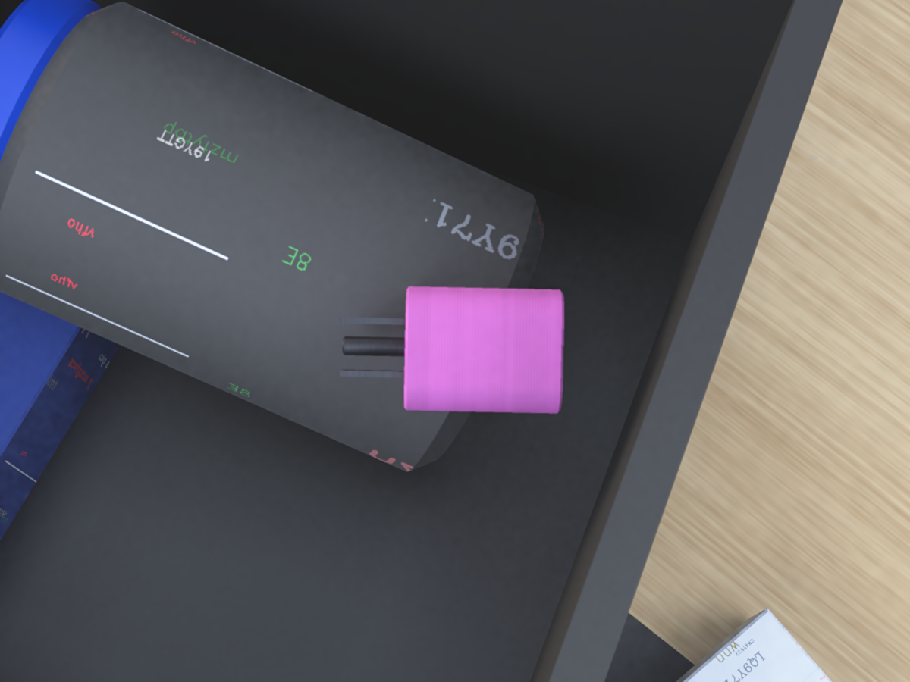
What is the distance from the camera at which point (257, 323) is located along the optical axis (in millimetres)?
361

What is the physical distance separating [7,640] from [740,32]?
28.1 centimetres

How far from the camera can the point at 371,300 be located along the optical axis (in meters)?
0.358

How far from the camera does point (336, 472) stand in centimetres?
44.6

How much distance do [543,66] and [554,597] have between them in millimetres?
162

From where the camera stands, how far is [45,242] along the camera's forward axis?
35.7cm

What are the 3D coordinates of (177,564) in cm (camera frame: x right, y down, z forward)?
(-8.7, 7.0, 43.8)

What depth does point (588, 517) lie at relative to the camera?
0.441m

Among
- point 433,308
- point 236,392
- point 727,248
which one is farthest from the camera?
point 236,392

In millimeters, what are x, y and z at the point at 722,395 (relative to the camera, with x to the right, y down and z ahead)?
(87, 18, 456)

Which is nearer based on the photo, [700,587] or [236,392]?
[236,392]

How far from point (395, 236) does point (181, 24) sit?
148mm

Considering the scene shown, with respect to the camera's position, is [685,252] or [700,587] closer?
[700,587]

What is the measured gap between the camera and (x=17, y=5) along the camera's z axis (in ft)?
1.560

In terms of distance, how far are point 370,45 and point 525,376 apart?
0.145m

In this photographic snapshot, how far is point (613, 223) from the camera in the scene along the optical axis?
47.1 cm

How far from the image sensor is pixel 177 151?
35.3cm
